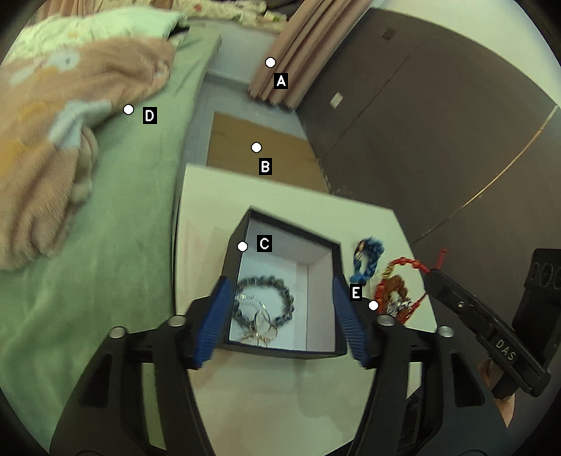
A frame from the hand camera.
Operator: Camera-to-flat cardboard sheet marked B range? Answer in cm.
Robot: Looks like 113.2 cm.
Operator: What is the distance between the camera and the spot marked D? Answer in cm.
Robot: Roughly 25.7 cm.
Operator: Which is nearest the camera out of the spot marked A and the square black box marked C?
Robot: The square black box marked C is nearer the lens.
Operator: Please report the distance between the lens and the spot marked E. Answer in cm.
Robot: That's 8.7 cm.
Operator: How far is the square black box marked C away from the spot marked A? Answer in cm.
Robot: My estimate is 151.4 cm.
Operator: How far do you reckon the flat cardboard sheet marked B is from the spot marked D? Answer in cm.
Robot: That's roughly 91.4 cm.
